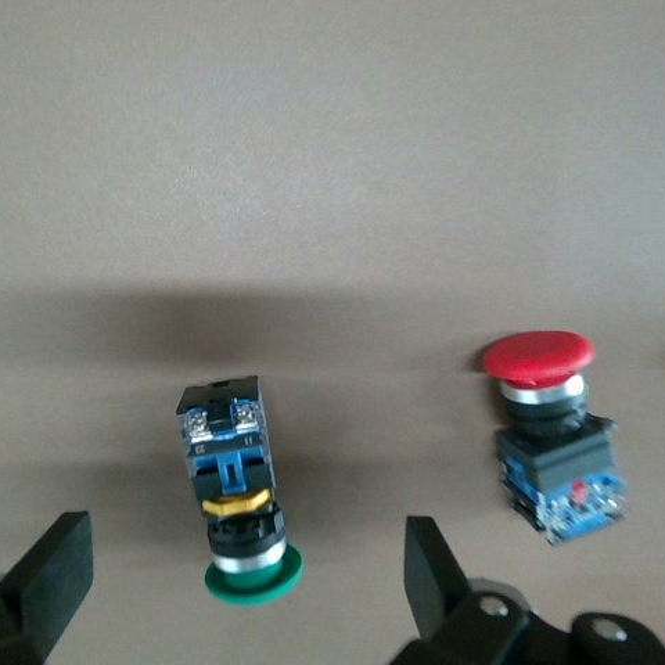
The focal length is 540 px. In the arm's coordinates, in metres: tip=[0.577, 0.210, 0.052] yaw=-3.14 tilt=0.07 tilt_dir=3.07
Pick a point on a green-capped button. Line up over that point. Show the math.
Green-capped button: pixel (237, 493)
Going straight down, the gripper lands at: (252, 501)
Gap right in the picture ≈ -0.005 m
Gap up in the picture ≈ 0.002 m
Picture right, in the arm's axes = (cos(yaw), sin(yaw)) = (cos(-3.14), sin(-3.14)) = (-1.000, -0.002)
Picture up, in the arm's axes = (-sin(yaw), cos(yaw)) = (0.002, -1.000)
Move = gap right * picture right + gap up * picture up = -0.005 * (-1.000, -0.002) + 0.002 * (0.002, -1.000) = (0.005, -0.002) m
Target = tip + move = (0.577, 0.210) + (0.005, -0.002) = (0.582, 0.208) m
Length of the move = sqrt(0.005^2 + (-0.002)^2) = 0.005 m
Lined up before the move (within 0.02 m)? 0.005 < 0.02, so yes
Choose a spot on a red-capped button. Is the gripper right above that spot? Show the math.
Red-capped button: pixel (549, 437)
Going straight down, the gripper lands at: (252, 501)
Gap right in the picture ≈ 0.116 m
Gap up in the picture ≈ 0.014 m
Picture right, in the arm's axes = (cos(yaw), sin(yaw)) = (cos(-3.14), sin(-3.14)) = (-1.000, -0.002)
Picture up, in the arm's axes = (-sin(yaw), cos(yaw)) = (0.002, -1.000)
Move = gap right * picture right + gap up * picture up = 0.116 * (-1.000, -0.002) + 0.014 * (0.002, -1.000) = (-0.116, -0.014) m
Target = tip + move = (0.577, 0.210) + (-0.116, -0.014) = (0.461, 0.196) m
Length of the move = sqrt((-0.116)^2 + (-0.014)^2) = 0.117 m
Lined up (within 0.02 m)? 0.117 >= 0.02, so no
